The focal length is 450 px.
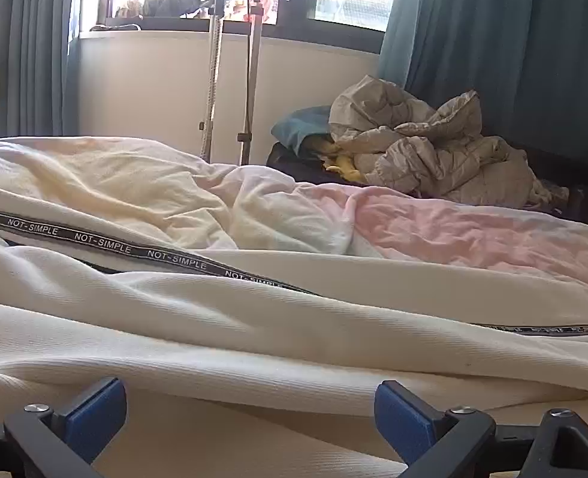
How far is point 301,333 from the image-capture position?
8.62 inches

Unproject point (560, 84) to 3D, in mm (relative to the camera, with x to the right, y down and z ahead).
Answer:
(1159, -679, 1609)

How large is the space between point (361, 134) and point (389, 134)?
83 mm

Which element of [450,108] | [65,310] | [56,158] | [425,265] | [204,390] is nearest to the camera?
[204,390]

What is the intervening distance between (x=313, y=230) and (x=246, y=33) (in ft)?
4.619

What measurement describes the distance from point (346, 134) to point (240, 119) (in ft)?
1.374

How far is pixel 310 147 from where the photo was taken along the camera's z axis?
1.411 meters

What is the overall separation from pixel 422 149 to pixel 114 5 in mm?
1452

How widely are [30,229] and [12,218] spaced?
0.018 meters

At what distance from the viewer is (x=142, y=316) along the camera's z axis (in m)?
0.205

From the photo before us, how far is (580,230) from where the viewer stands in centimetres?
65.7

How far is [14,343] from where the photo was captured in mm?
155

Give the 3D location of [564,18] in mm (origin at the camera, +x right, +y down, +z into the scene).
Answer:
(1166, -950, 1488)

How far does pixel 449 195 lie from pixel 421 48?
0.636 m

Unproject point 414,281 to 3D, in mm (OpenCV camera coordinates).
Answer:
(97, 33, 353)

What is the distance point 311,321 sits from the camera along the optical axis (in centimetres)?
22.1

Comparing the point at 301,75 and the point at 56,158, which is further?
the point at 301,75

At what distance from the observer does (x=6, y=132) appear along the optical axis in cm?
153.7

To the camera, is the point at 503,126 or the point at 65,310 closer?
the point at 65,310

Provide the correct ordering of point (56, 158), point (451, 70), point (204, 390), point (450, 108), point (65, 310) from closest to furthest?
1. point (204, 390)
2. point (65, 310)
3. point (56, 158)
4. point (450, 108)
5. point (451, 70)

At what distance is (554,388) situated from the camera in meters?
0.228

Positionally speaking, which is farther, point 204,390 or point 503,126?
point 503,126

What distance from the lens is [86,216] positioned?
28.9cm
